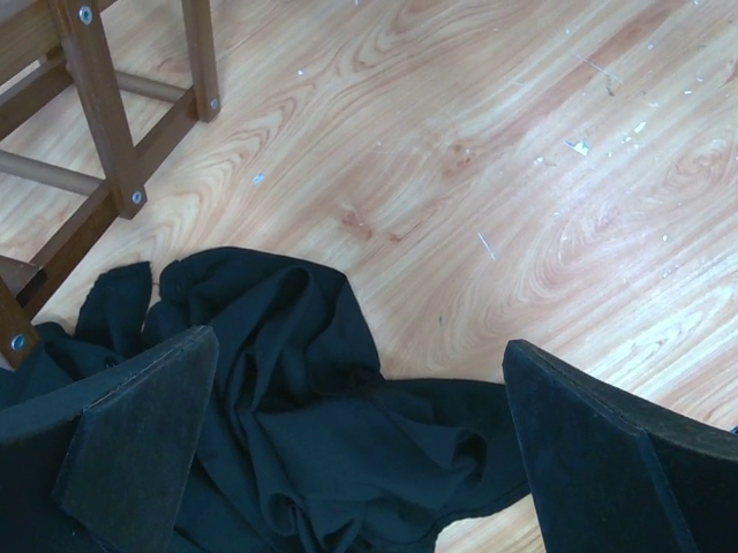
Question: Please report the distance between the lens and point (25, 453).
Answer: 2.6in.

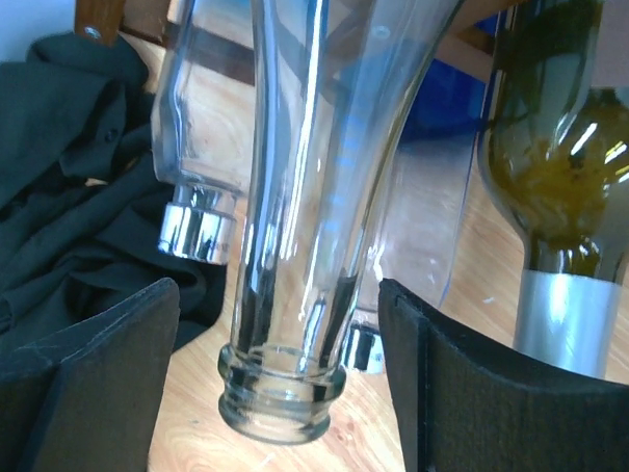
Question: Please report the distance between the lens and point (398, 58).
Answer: 4.3in.

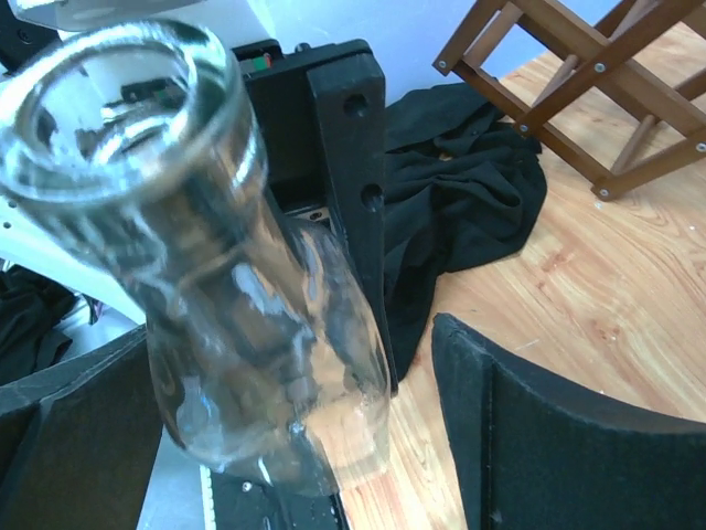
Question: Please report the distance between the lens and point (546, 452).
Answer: 3.0in.

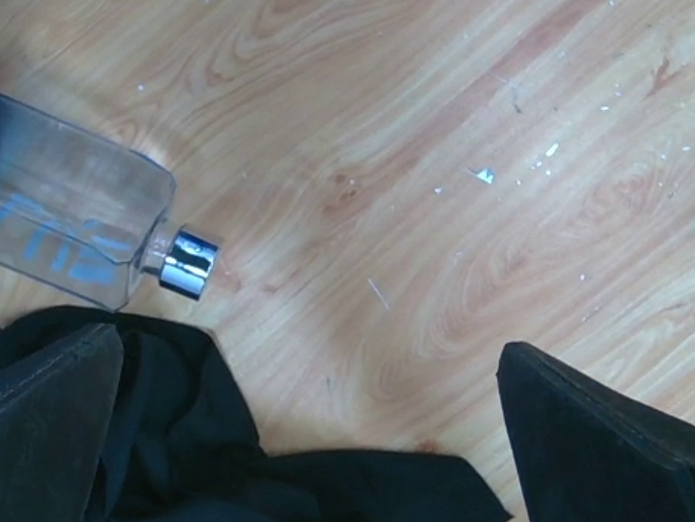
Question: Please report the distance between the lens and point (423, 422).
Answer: 16.3in.

